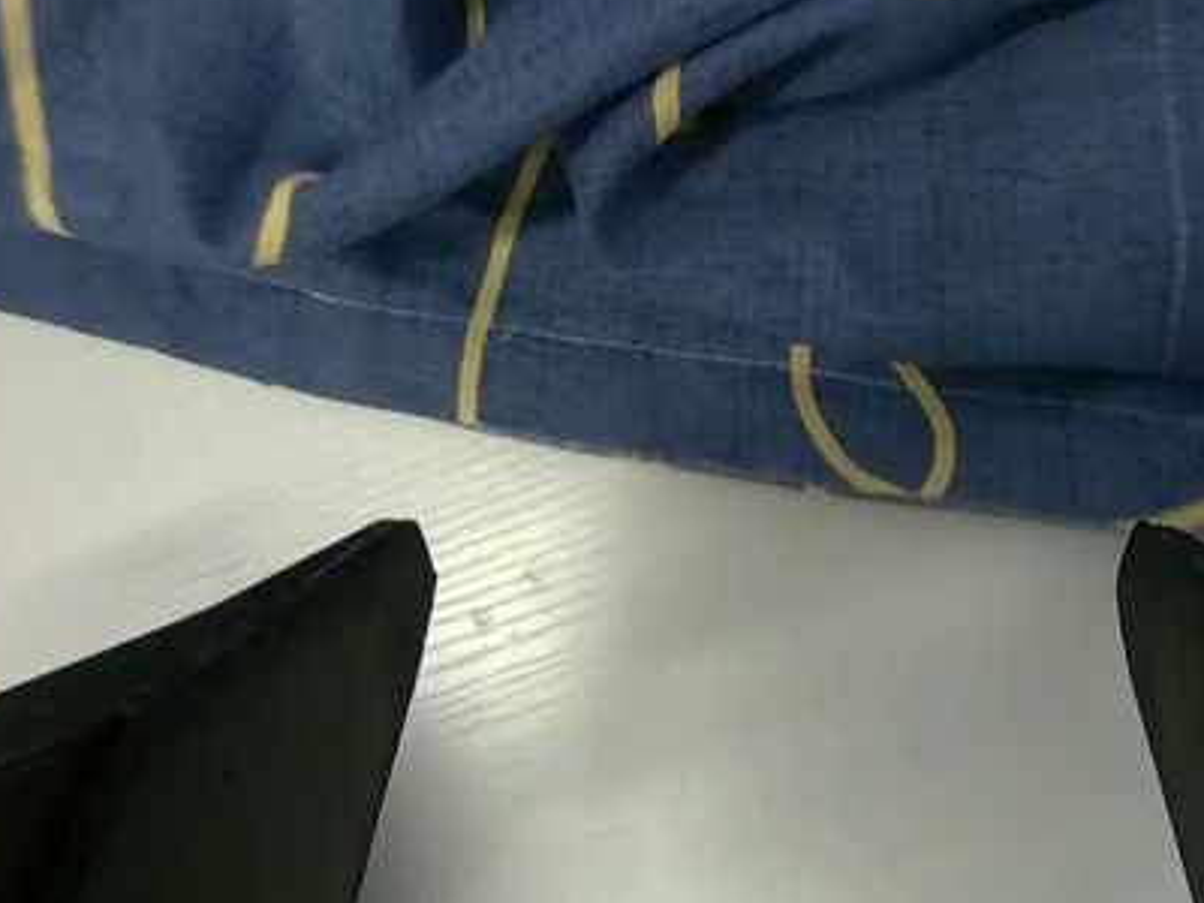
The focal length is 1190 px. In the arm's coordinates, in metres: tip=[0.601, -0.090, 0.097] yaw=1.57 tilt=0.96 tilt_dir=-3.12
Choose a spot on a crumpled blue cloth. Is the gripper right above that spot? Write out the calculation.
Crumpled blue cloth: pixel (808, 55)
Where the gripper would land: (783, 530)
Gap right in the picture ≈ 0.005 m
Gap up in the picture ≈ 0.075 m
Picture right, in the arm's axes = (cos(yaw), sin(yaw)) = (cos(1.57), sin(1.57)) = (0.001, 1.000)
Picture up, in the arm's axes = (-sin(yaw), cos(yaw)) = (-1.000, 0.001)
Move = gap right × picture right + gap up × picture up = 0.005 × (0.001, 1.000) + 0.075 × (-1.000, 0.001) = (-0.075, 0.005) m
Target = tip + move = (0.601, -0.090) + (-0.075, 0.005) = (0.526, -0.085) m
Distance to move = √((-0.075)² + 0.005²) = 0.075 m
Lined up (within 0.02 m)? 0.075 ≥ 0.02, so no
